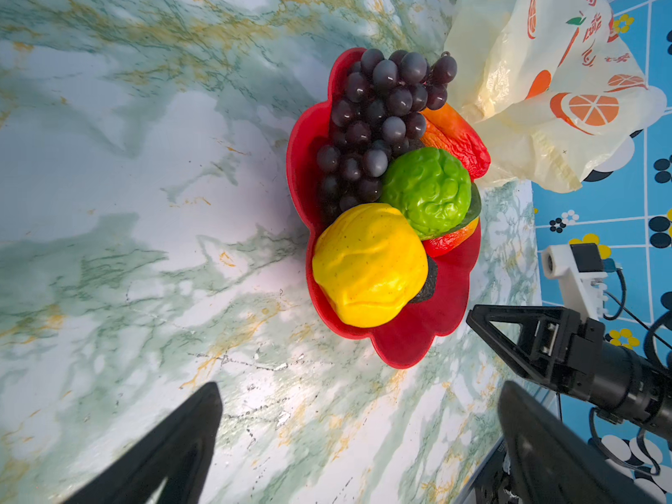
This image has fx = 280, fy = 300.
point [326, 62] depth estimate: 25 centimeters
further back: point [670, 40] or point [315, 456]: point [670, 40]
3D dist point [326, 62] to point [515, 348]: 31 centimeters
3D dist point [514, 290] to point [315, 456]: 45 centimeters
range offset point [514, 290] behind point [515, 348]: 25 centimeters
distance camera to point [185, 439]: 8 centimeters
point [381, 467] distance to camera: 29 centimeters
